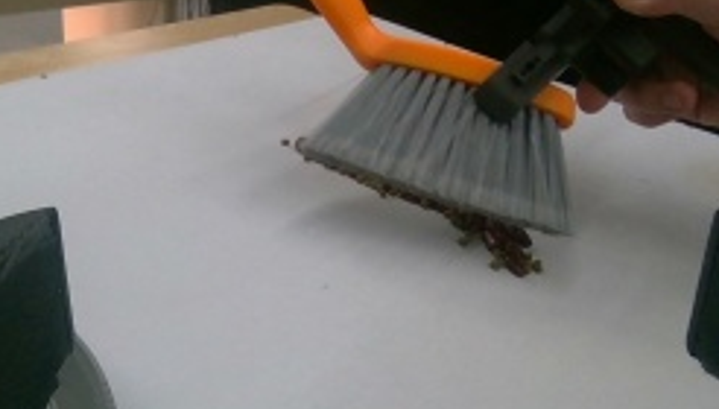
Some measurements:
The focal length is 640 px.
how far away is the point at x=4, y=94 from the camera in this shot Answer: 414 millimeters
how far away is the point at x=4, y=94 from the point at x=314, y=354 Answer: 302 millimeters
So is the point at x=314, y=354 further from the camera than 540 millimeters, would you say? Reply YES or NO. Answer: NO
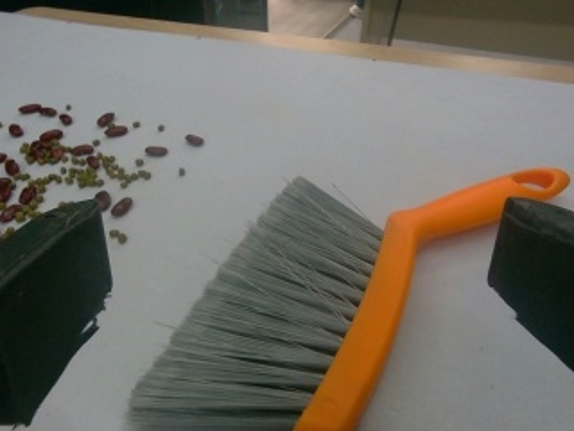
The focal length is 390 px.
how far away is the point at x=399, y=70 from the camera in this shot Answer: 374 millimeters
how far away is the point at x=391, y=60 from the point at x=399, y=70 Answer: 56 millimeters
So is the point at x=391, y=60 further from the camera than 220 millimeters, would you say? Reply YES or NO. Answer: YES
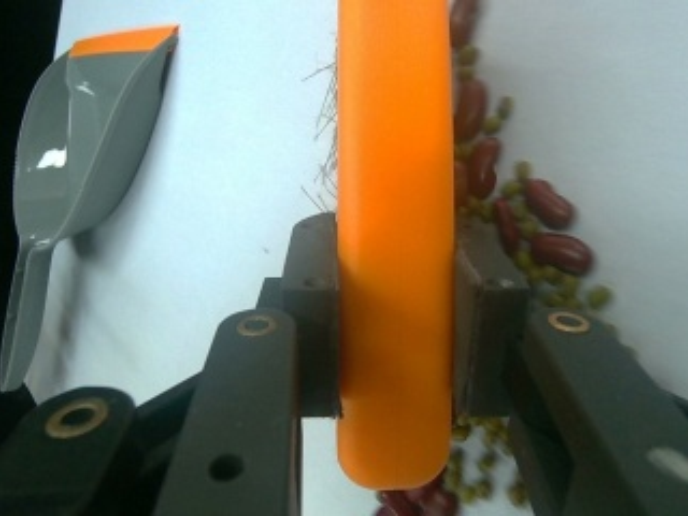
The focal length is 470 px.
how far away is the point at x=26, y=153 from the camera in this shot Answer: 358 millimeters
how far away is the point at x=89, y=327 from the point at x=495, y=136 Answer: 302 millimeters
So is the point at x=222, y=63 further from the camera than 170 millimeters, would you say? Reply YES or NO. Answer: YES
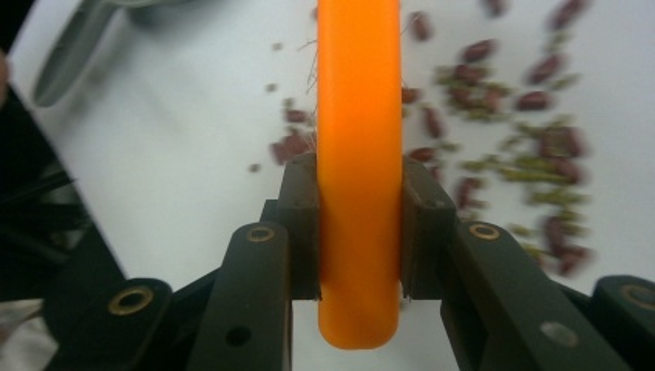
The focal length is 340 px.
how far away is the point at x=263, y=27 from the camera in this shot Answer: 228 millimeters
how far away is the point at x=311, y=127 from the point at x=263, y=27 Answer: 84 millimeters
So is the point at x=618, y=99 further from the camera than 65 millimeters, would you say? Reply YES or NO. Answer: YES
